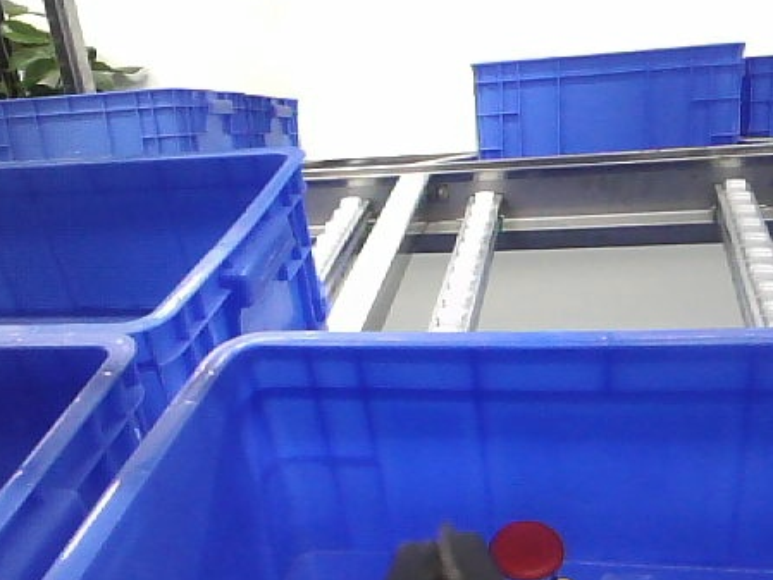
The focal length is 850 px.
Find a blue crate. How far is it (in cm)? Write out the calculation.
Position in the image: (648, 98)
Edges: (478, 112), (739, 92)
Size in the image = √((739 − 478)² + (112 − 92)²) = 262 px
True size ≈ 41.6 cm
Depth = focal length × true size ÷ size in the image = 850 × 41.6 ÷ 262 = 135.0 cm
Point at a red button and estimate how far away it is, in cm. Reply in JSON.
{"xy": [525, 549], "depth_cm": 43.3}
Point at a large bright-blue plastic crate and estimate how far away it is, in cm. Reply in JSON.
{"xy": [760, 498], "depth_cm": 46.8}
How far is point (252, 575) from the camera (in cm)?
49.0
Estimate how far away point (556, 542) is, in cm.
43.4
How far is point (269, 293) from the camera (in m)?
0.669
